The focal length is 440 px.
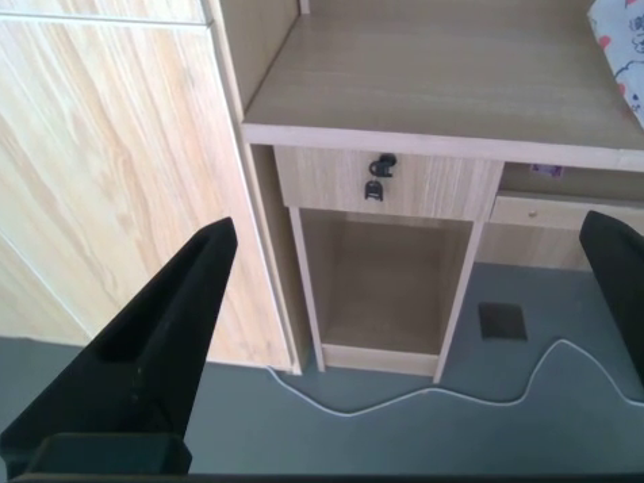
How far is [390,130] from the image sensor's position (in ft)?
1.535

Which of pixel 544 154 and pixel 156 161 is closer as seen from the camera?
pixel 544 154

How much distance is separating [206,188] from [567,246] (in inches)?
33.41

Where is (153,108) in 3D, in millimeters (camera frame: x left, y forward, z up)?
(175, 489, 138)

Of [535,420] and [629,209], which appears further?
[535,420]

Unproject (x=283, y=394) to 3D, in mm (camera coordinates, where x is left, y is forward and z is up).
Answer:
(77, 912, -309)

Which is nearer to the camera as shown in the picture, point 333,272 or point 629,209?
point 629,209

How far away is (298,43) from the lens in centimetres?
59.8

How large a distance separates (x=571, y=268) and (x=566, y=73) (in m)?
0.670

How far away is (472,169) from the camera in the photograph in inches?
19.29

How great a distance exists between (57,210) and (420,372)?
68.8cm

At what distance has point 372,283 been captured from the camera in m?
0.946

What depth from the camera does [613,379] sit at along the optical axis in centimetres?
89.3

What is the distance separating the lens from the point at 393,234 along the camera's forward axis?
102.4 cm

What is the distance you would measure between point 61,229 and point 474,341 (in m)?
0.795

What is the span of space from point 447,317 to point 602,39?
1.530ft

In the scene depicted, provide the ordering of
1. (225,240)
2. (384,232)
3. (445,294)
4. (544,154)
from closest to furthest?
1. (225,240)
2. (544,154)
3. (445,294)
4. (384,232)

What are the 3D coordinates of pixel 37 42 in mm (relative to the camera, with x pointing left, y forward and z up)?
(269, 457, 189)

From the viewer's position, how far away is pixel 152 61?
0.449m

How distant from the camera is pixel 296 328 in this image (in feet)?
2.708

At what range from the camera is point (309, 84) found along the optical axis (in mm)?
533

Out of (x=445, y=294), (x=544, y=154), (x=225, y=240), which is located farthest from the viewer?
(x=445, y=294)

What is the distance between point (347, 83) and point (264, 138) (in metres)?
0.127
